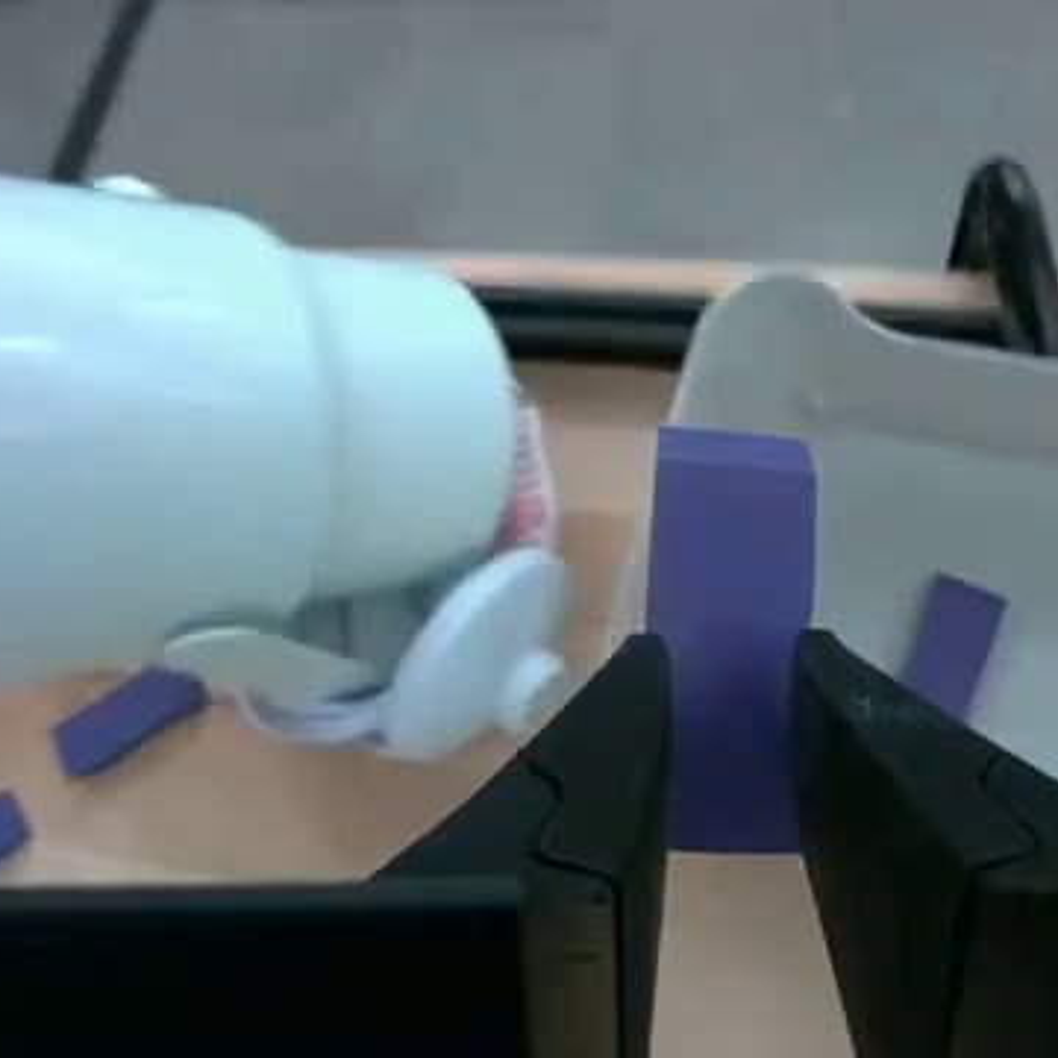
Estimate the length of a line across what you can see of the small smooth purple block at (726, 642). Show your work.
Real size: about 4.9 cm
Opposite edges: (714, 849), (740, 435)
Size in the image = sqrt((740 - 714)^2 + (849 - 435)^2) = 415 px
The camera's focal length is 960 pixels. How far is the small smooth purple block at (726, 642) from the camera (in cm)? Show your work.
Distance = focal length * real size / size in the image = 960 * 4.9 / 415 = 11.3 cm
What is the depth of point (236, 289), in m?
0.192
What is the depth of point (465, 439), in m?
0.232
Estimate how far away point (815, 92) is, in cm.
108.4
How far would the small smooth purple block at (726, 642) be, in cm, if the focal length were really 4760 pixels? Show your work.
Distance = focal length * real size / size in the image = 4760 * 4.9 / 415 = 56.2 cm
